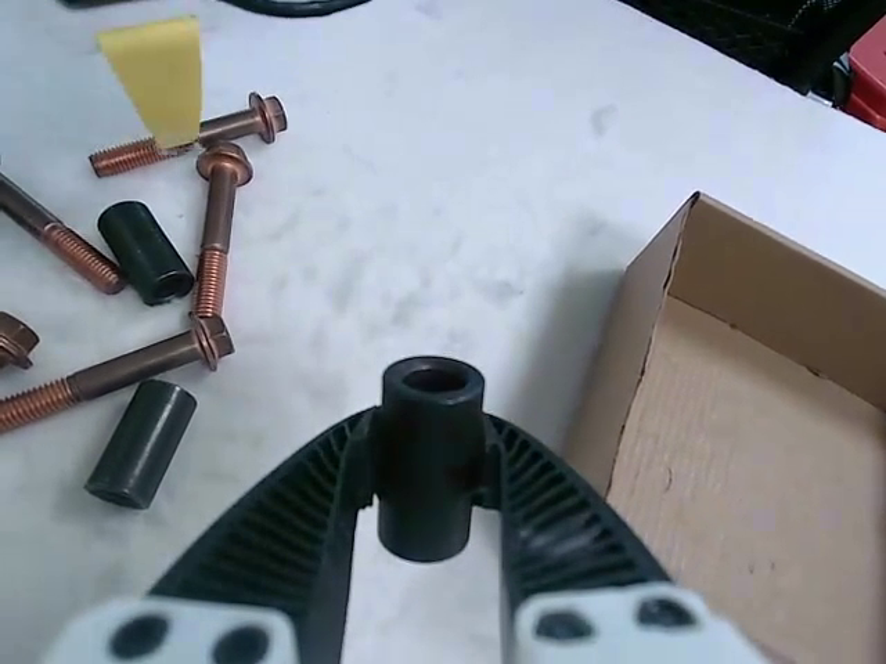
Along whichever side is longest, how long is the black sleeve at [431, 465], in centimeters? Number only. 4.0
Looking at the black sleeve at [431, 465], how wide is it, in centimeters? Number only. 2.2
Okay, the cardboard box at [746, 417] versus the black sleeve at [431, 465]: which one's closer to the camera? black sleeve
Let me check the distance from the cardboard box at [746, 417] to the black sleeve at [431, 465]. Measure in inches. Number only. 7.2
